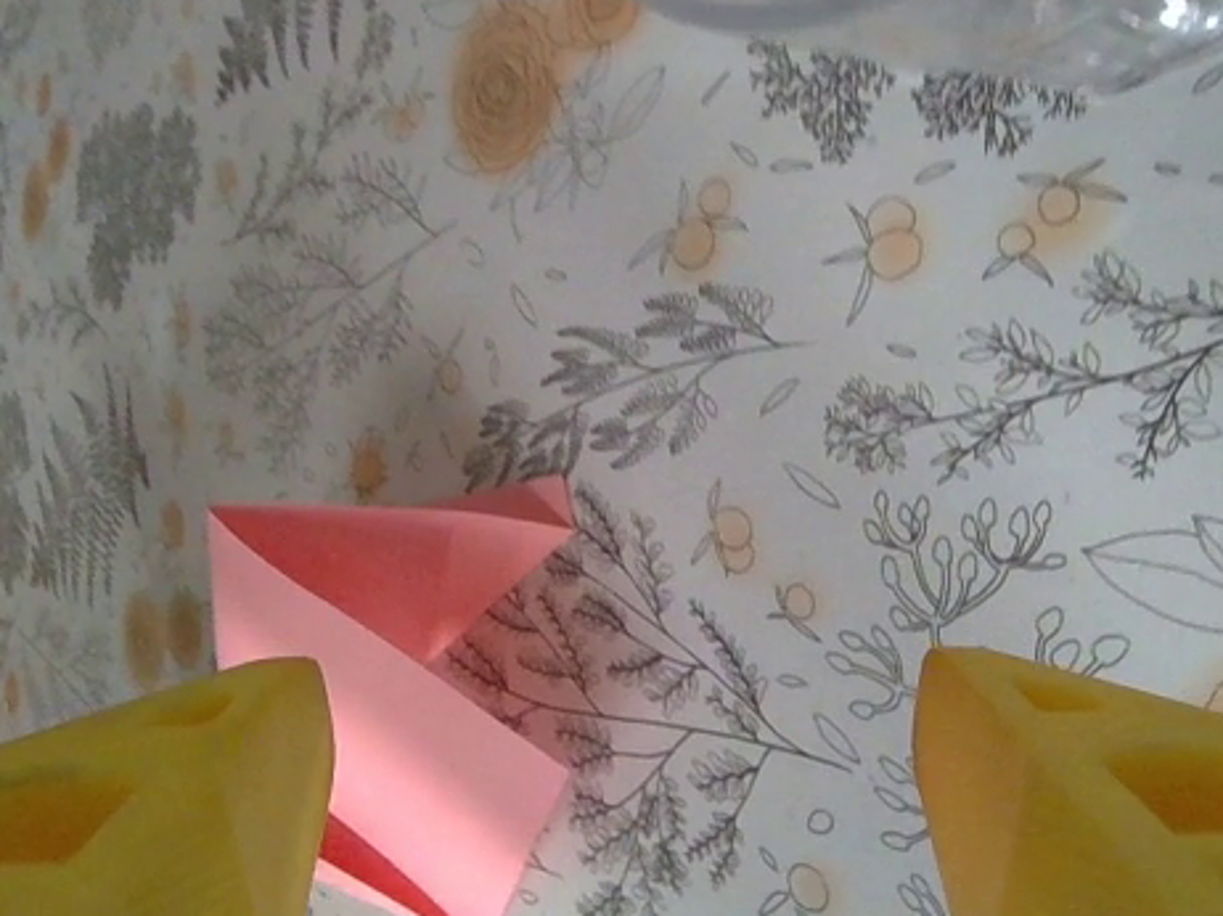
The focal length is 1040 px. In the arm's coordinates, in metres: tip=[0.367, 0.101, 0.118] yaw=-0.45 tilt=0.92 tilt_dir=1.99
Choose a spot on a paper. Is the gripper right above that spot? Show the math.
Paper: at (448, 798)
Going straight down, the gripper lands at: (1074, 568)
Error right in the image ≈ -0.125 m
Error up in the image ≈ -0.057 m
Image right, in the arm's axes = (cos(yaw), sin(yaw)) = (cos(-0.45), sin(-0.45)) = (0.900, -0.435)
Image up, in the arm's axes = (-sin(yaw), cos(yaw)) = (0.435, 0.900)
Move = error right × image right + error up × image up = -0.125 × (0.900, -0.435) + (-0.057) × (0.435, 0.900) = (-0.137, 0.003) m
New position = tip + move = (0.367, 0.101) + (-0.137, 0.003) = (0.230, 0.104) m
Distance to move = √((-0.137)² + 0.003²) = 0.137 m
Lined up (within 0.02 m)? 0.137 ≥ 0.02, so no
